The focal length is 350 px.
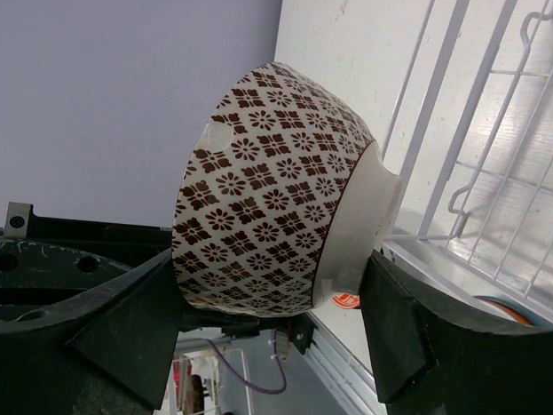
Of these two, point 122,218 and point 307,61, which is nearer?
point 307,61

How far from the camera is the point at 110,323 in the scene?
83 mm

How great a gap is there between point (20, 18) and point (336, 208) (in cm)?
78.8

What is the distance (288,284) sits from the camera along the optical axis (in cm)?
12.3

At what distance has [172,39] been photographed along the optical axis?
75.0 cm

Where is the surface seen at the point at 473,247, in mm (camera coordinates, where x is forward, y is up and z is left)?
(360, -42, -207)

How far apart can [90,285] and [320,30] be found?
2.005 feet

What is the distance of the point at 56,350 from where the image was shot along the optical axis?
6.4 cm

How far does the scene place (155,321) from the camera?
0.11m

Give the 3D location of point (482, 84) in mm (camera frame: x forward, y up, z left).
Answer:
(346, 125, -209)

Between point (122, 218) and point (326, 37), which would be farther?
point (122, 218)

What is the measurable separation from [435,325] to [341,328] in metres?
0.52

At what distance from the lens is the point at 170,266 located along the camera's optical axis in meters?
0.12

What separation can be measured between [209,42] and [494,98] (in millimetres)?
630

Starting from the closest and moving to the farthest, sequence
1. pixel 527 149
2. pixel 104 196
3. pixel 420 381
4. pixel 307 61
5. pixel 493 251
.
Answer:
pixel 420 381 < pixel 527 149 < pixel 493 251 < pixel 307 61 < pixel 104 196

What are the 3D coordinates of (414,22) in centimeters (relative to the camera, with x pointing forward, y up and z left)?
(43.8, 23.6, -17.6)

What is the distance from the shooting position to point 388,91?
476 millimetres

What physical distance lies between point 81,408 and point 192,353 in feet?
3.25

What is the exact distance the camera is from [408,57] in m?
0.45

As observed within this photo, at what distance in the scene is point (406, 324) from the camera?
85mm

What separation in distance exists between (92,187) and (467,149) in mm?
724

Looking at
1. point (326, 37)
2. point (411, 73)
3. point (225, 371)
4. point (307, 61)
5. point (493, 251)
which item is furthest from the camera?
point (225, 371)

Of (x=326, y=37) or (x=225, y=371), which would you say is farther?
(x=225, y=371)
